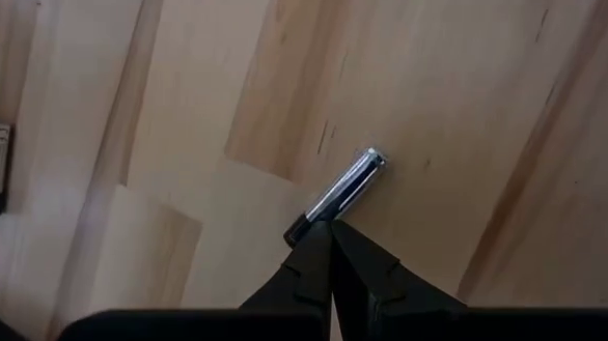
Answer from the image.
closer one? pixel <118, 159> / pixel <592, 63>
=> Pixel <592, 63>
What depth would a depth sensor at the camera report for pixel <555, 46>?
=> Around 95 mm
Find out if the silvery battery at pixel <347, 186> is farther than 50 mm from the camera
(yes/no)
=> Yes
